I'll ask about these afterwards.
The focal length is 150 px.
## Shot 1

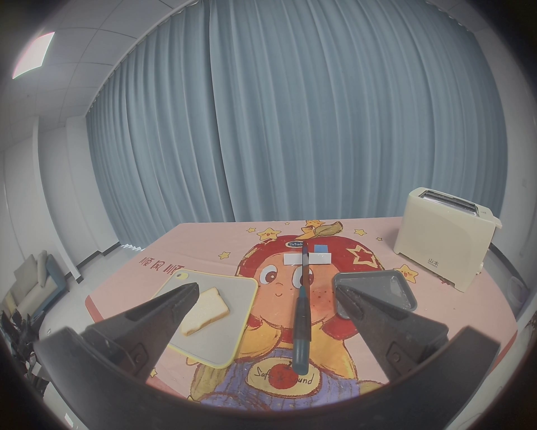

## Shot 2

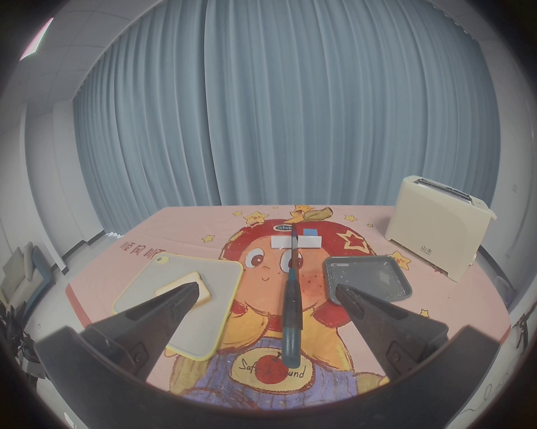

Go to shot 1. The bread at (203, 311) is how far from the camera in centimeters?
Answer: The bread at (203, 311) sits about 23.1 cm away.
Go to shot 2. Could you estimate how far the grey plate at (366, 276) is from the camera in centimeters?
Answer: The grey plate at (366, 276) sits about 22.5 cm away.
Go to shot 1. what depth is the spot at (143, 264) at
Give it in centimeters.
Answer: 40.4 cm.
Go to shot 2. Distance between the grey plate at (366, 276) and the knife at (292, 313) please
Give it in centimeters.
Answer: My estimate is 17.5 cm.
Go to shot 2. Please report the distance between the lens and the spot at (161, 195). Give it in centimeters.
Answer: 126.1 cm, roughly.
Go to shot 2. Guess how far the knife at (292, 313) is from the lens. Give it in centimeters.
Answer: That's 14.4 cm.
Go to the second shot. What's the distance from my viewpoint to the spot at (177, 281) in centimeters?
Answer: That's 23.9 cm.
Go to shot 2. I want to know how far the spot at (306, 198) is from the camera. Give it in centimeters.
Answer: Around 103.5 cm.
